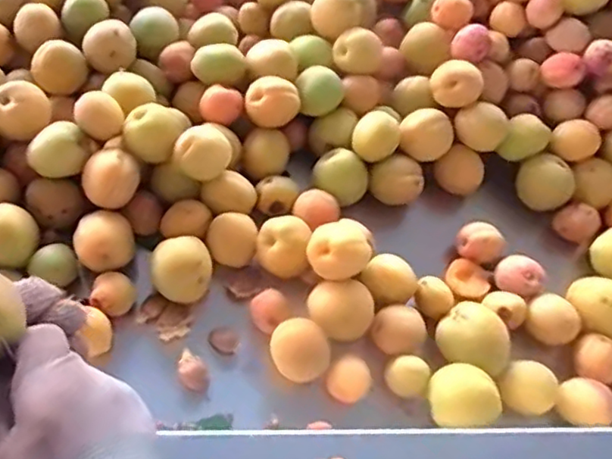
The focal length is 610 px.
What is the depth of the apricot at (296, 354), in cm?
43.5
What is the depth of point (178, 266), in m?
0.44
